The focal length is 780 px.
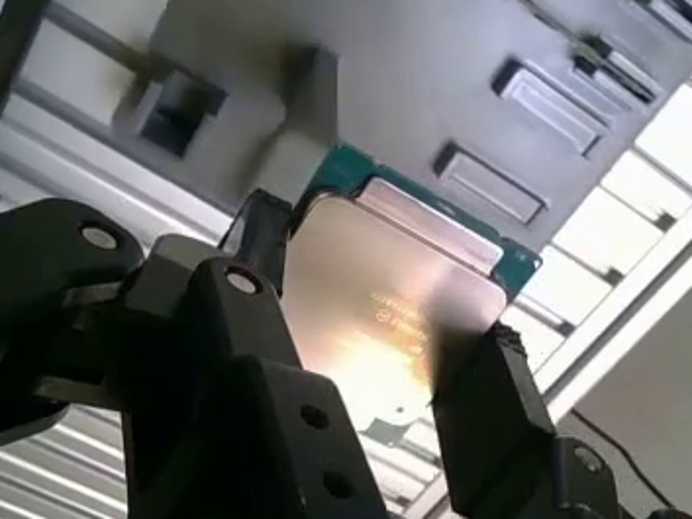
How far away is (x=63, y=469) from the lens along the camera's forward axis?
47.8 cm

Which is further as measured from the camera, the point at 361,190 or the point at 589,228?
the point at 589,228

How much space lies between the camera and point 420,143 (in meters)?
0.382

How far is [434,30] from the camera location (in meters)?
0.359

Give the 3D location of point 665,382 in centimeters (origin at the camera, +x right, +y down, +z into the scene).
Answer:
(62.6, 24.2, 149.3)

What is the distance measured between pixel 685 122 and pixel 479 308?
0.959 feet

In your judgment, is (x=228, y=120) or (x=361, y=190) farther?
(x=228, y=120)

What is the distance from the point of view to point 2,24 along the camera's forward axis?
0.341 m

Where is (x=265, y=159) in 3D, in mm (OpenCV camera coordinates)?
(-39, -48, 384)

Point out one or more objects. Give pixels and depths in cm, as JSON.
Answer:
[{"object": "cpu", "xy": [404, 255], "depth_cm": 13.8}]

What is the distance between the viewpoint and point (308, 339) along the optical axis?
14.4 centimetres

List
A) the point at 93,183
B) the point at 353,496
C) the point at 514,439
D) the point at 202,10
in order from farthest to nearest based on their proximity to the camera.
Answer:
the point at 93,183, the point at 202,10, the point at 514,439, the point at 353,496

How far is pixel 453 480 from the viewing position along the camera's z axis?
0.134 meters

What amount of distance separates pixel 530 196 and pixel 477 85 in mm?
62

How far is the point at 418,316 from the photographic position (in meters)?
0.143

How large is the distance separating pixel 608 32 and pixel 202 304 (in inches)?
12.23

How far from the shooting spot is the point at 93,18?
359 mm

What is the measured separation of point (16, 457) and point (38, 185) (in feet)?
0.608
